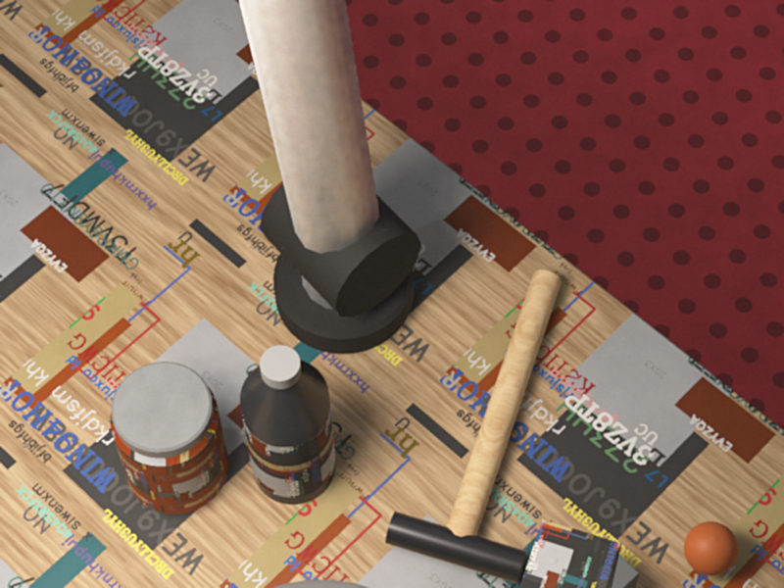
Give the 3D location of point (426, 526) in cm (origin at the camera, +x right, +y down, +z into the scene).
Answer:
(2.8, 18.5, 154.6)

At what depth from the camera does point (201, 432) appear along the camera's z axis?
1489 millimetres

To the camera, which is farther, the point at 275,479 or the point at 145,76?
the point at 145,76

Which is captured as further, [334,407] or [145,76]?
[145,76]

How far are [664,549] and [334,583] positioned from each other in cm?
26.7

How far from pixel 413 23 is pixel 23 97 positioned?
3.622 feet

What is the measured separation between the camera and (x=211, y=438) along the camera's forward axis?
1505 millimetres

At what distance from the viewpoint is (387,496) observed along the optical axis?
1.587 metres

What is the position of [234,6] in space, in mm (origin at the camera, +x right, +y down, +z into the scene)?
(-149, -272, 1839)

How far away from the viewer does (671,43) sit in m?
2.784

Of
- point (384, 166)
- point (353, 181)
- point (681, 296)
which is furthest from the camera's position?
point (681, 296)

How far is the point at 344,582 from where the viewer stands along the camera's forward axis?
1535 mm

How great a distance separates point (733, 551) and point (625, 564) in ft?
0.282

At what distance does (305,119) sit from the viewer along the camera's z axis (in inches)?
53.94

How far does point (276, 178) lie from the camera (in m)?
1.742

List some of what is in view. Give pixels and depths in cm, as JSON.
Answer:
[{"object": "hammer", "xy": [486, 456], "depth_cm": 157.6}, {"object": "bottle", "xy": [288, 427], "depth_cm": 147.0}]

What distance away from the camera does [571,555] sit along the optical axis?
1.274m

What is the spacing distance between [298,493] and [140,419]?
15.3 cm
